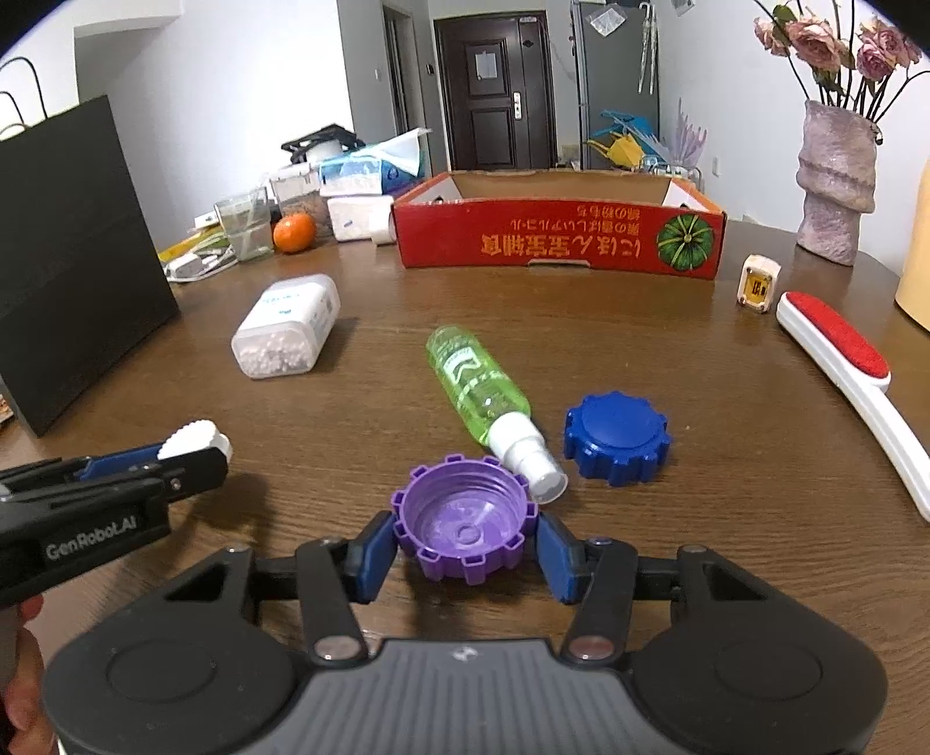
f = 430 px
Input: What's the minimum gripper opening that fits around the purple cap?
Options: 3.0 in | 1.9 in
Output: 1.9 in
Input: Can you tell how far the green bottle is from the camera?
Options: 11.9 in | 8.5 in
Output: 8.5 in
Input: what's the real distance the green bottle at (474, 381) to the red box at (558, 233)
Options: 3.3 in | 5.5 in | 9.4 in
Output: 9.4 in
